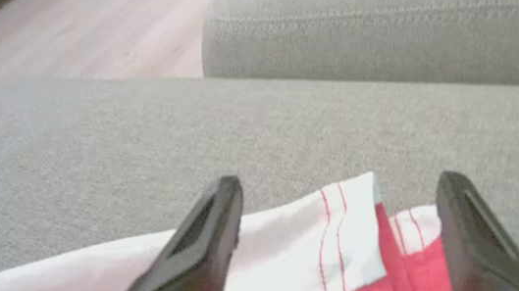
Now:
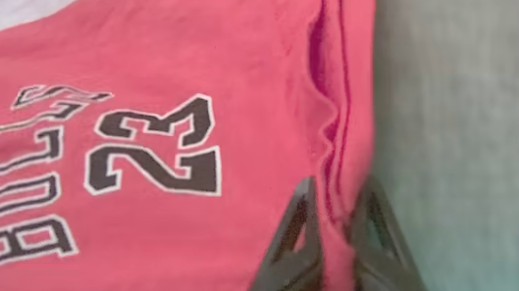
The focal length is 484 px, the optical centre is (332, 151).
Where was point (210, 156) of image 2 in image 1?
out of view
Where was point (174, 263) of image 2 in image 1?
out of view
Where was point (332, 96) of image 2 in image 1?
out of view
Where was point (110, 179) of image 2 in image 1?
out of view
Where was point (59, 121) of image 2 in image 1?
out of view
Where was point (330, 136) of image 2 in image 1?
out of view
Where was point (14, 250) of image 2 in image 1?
out of view
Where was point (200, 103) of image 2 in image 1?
out of view
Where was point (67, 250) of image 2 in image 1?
out of view
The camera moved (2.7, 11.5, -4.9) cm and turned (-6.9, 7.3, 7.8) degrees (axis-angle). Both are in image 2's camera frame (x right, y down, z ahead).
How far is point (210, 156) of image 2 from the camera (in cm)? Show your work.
In image 1: out of view, so can't triangulate
Depth ≈ 11.5 cm
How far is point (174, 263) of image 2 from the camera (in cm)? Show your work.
In image 1: out of view, so can't triangulate
Depth ≈ 9.8 cm
